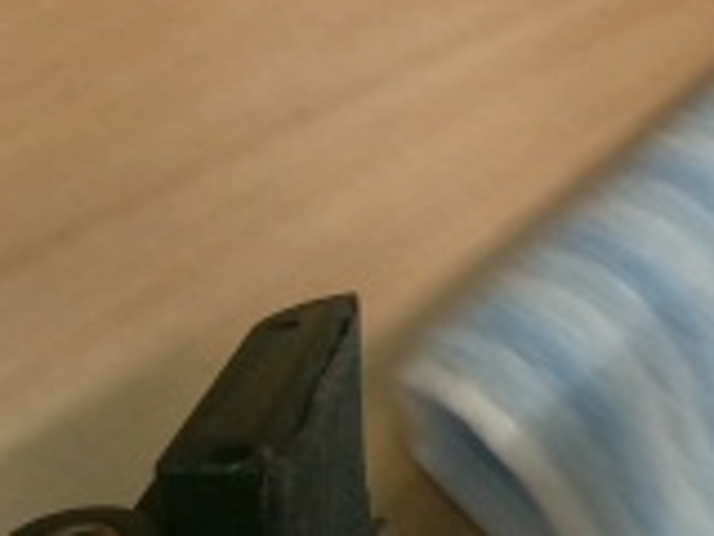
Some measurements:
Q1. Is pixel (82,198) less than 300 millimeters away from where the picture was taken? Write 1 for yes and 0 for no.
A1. 1

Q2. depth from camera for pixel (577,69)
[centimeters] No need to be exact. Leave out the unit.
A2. 17

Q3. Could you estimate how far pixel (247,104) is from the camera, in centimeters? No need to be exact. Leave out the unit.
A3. 16

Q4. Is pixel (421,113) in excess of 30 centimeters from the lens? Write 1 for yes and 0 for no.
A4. 0

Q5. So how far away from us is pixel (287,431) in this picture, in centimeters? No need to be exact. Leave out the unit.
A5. 8

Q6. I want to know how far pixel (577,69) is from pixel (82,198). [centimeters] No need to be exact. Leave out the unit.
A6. 9

